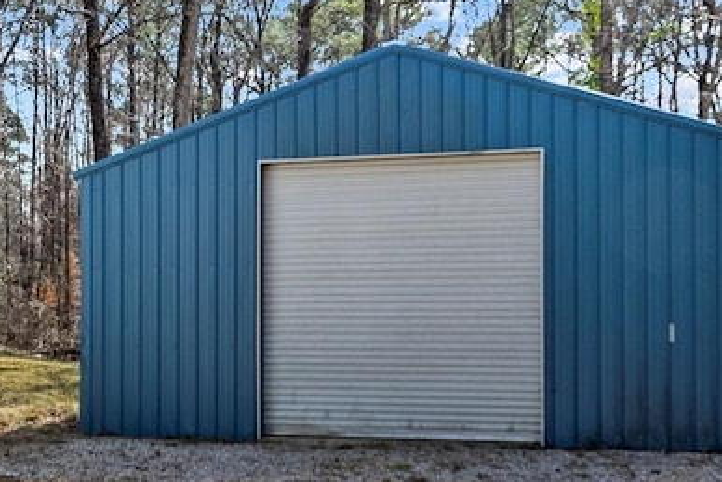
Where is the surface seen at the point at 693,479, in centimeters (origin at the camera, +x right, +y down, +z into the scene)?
(212, 153, 513)

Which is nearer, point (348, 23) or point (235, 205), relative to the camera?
point (235, 205)

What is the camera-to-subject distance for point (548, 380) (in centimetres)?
616

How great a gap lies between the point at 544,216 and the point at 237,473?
9.96 ft

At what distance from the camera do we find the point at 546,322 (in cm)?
620

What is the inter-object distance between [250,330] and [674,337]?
329 centimetres

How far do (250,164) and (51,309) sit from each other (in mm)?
10816

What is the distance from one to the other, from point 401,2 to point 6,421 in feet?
46.0

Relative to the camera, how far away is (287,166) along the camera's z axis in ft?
22.2

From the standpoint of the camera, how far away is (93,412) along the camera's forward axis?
6.79 metres

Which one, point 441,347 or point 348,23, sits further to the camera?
point 348,23

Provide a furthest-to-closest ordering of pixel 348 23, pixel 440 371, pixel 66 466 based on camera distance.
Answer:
pixel 348 23 > pixel 440 371 > pixel 66 466

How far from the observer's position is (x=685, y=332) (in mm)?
5955

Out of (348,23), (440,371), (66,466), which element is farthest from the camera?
(348,23)

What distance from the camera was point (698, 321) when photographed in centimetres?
594

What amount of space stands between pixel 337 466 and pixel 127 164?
10.7ft

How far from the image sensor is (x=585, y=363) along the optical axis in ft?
20.0

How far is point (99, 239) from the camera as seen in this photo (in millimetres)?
6895

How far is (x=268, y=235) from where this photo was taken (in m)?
6.75

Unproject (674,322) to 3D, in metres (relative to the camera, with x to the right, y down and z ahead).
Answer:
(2.31, 0.61, 5.98)

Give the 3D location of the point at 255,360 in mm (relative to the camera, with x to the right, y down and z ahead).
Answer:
(-881, 997, 6546)

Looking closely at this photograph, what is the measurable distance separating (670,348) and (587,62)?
42.5 feet

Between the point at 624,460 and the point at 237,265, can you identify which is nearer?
the point at 624,460
